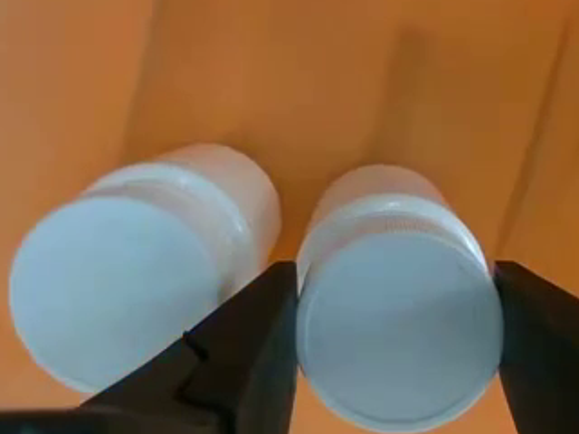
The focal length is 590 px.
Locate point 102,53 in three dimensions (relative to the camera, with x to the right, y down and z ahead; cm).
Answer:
(-5.1, -4.5, 16.6)

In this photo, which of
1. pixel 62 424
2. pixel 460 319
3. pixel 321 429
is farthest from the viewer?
pixel 321 429

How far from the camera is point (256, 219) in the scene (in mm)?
131

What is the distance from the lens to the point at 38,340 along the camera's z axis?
0.341ft

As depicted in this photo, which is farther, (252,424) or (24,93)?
(24,93)

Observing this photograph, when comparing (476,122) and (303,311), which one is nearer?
(303,311)

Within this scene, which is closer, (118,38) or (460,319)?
(460,319)

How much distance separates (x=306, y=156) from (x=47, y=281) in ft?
0.273

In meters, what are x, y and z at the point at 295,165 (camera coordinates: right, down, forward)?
(0.002, -0.015, 0.167)

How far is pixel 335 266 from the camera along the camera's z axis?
95 mm

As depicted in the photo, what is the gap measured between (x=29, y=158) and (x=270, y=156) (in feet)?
0.224

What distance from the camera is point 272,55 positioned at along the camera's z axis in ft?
0.531

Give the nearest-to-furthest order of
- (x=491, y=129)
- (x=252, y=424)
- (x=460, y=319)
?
(x=252, y=424) < (x=460, y=319) < (x=491, y=129)

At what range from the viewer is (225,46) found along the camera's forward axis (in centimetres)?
16.2

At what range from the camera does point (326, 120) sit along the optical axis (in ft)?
0.537

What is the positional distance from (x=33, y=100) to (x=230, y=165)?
65mm

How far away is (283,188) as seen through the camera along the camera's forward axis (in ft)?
0.554

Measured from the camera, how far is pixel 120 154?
6.75 inches

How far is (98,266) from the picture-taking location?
0.330 feet

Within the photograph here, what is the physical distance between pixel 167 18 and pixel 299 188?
2.31 inches

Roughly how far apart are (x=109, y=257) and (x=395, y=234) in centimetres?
4.7

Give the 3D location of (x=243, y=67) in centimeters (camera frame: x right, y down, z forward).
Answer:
(-1.2, -4.1, 16.3)

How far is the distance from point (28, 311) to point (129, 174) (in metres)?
0.029
